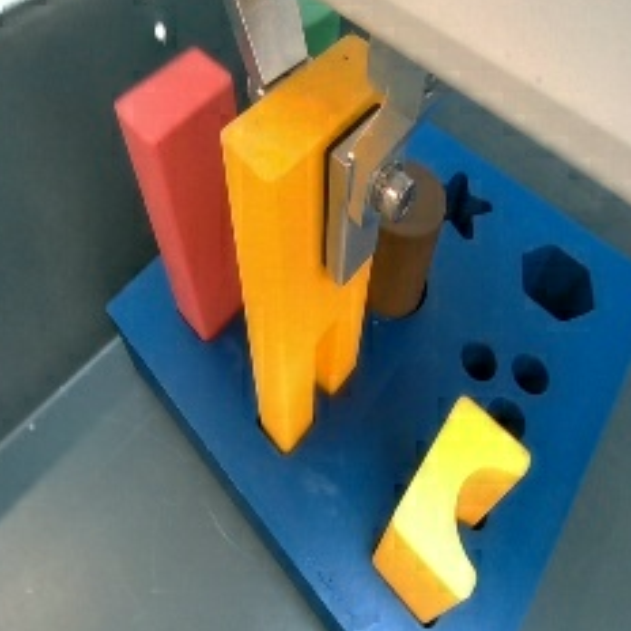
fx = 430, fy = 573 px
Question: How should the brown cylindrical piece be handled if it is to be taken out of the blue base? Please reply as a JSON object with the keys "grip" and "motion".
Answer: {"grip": "Hold it firmly by opposite sides of its exposed upper part.", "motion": "Pull it straight out along the axis of its hole, without tilting it."}

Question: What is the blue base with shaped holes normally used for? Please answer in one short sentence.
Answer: It is normally used to hold pieces whose shapes match its holes.

Question: Which would the camera see as farther away: the point at 406,526 or the board near 368,548?
Answer: board near 368,548

Question: Is the point at 232,477 farther from the camera than the point at 77,218, or is it the other way around?
Answer: point at 77,218

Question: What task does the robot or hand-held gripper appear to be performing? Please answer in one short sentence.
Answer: It appears to be inserting a block into, or removing it from, a matching hole in the base.

